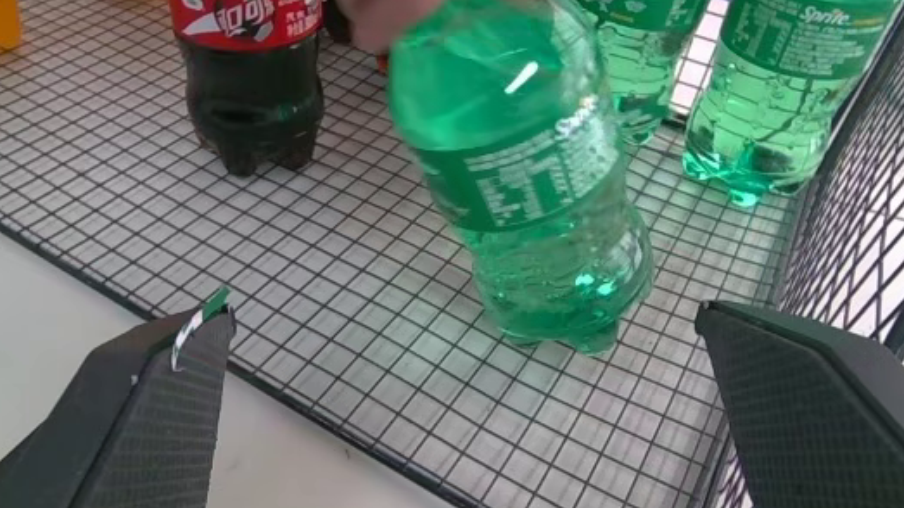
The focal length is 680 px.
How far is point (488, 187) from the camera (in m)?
0.189
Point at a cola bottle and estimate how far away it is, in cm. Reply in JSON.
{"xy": [248, 16], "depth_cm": 26.6}
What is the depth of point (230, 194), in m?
0.322
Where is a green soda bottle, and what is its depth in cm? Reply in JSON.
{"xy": [529, 163], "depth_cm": 18.3}
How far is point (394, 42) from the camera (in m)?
0.176
